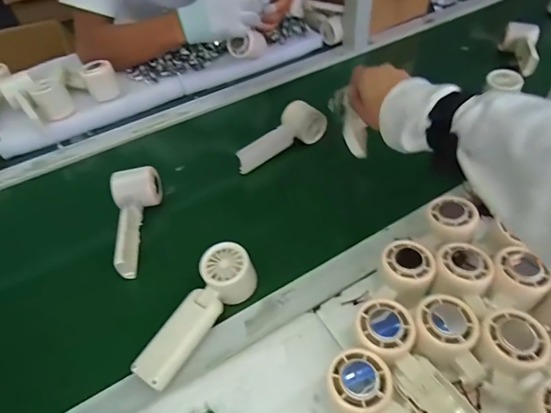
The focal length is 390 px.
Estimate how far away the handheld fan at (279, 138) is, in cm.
63.1
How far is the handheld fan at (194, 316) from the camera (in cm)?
42.2
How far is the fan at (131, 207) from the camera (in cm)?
52.4
